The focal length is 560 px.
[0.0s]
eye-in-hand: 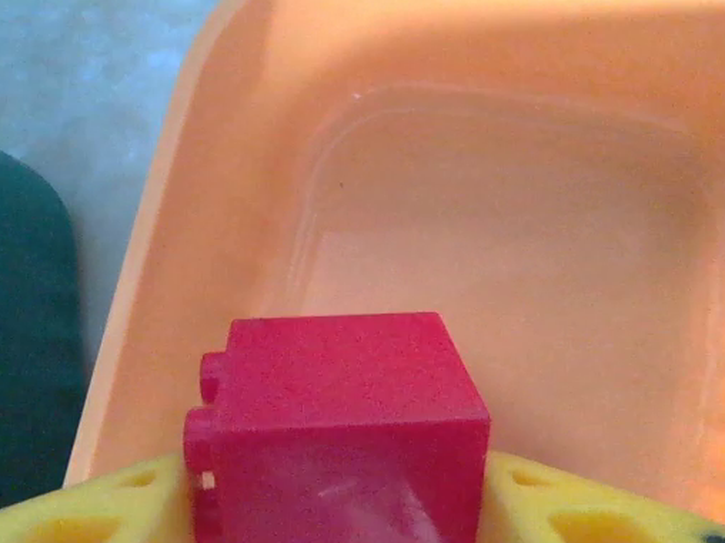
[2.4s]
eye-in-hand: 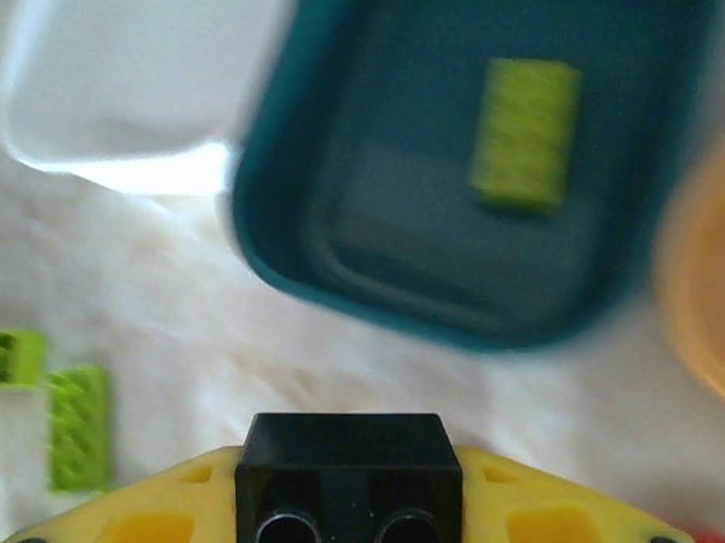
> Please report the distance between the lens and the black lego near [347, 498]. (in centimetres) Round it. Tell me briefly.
Its depth is about 7 centimeters.
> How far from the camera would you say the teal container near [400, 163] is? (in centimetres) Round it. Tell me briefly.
The teal container near [400, 163] sits about 28 centimeters away.
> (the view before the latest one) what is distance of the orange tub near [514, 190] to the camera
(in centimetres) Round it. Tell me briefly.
Roughly 18 centimeters.
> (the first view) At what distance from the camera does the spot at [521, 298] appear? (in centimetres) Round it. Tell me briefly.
About 17 centimeters from the camera.
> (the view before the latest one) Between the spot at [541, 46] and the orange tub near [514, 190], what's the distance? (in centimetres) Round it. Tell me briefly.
Looks like 4 centimeters.
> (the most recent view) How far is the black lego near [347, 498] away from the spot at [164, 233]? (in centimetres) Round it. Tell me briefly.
My estimate is 27 centimeters.
